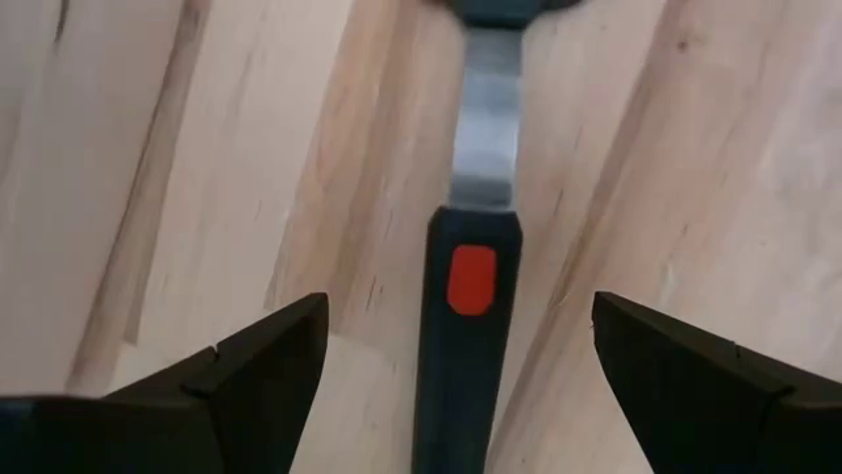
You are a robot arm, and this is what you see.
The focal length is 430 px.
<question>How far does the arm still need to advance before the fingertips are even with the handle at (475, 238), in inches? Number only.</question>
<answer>0.4</answer>
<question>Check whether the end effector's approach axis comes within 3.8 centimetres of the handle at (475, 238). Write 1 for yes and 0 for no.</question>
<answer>1</answer>
